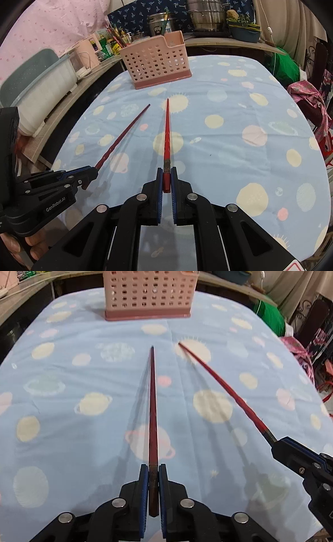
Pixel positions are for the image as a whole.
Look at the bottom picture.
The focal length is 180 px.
the blue planet-print cloth near (67, 409) camera distance	184 millimeters
the pink perforated holder near (148, 292) camera distance	283 millimeters
the dark red chopstick near (152, 409) camera distance	192 millimeters
the spot at pixel (229, 355) camera distance	291 millimeters
the spot at pixel (265, 361) camera distance	308 millimeters
the spot at pixel (156, 362) camera distance	248 millimeters
farther of the spot at pixel (183, 294) and the spot at pixel (212, 301)	the spot at pixel (212, 301)
distance camera to the spot at pixel (130, 298)	282 millimeters
